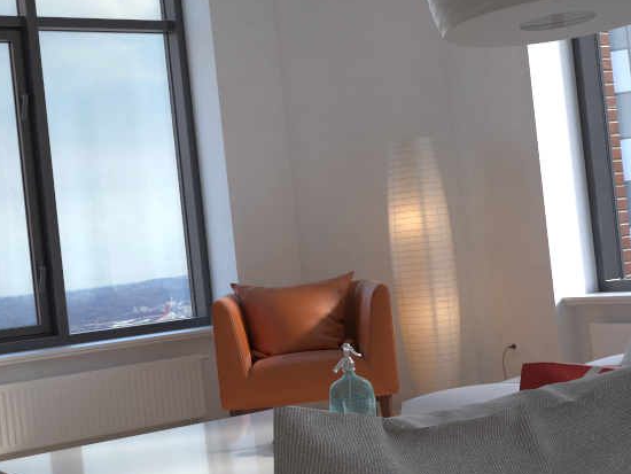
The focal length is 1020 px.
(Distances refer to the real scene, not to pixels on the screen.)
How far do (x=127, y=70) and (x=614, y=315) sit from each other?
3.15 m

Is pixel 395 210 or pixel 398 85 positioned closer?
pixel 395 210

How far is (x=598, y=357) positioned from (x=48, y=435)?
114 inches

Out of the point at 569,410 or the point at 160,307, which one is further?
the point at 160,307

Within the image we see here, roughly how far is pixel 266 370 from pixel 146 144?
1960 mm

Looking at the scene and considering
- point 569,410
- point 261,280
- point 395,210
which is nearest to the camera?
point 569,410

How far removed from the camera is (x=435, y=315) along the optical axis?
5.57 meters

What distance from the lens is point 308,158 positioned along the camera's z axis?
6228mm

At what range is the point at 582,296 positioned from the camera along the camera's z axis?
5.46 meters

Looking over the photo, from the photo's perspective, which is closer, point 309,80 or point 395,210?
point 395,210

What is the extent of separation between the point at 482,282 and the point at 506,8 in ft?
12.4

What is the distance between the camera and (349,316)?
5640mm

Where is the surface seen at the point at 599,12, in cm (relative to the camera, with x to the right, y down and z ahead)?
(66, -52, 244)

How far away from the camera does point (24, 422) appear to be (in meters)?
5.25

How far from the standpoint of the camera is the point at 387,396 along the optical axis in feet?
16.3

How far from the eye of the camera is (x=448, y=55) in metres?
6.04

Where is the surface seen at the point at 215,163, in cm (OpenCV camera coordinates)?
(-61, -44, 610)

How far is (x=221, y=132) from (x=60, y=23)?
3.75 feet

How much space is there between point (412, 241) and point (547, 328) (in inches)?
33.9

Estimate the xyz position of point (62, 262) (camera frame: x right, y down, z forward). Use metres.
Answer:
(-1.48, 0.15, 5.87)

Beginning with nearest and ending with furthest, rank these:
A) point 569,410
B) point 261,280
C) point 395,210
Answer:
point 569,410 < point 395,210 < point 261,280

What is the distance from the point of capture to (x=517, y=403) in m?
0.98

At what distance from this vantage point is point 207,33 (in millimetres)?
6061
